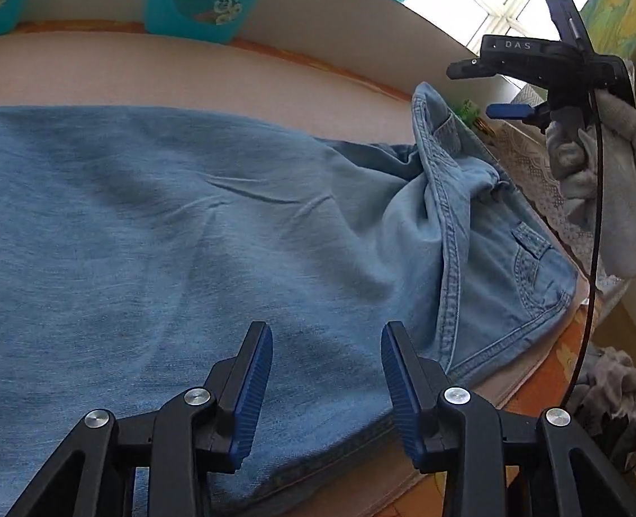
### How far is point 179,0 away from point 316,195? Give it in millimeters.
about 329 mm

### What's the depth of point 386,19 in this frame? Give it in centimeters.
about 51.4 cm

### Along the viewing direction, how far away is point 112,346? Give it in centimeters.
about 11.0 cm

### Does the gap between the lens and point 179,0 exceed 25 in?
nope

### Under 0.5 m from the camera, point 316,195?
yep

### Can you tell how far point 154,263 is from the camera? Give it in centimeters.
about 14.1 cm

